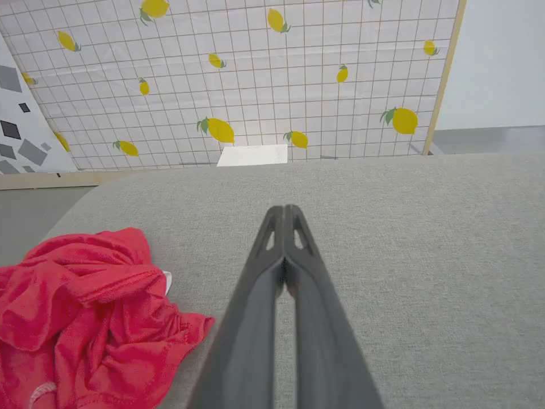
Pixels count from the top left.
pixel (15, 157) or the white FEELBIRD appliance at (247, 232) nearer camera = not visible
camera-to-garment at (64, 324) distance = 7.2 inches
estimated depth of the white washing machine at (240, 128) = can't see any white washing machine
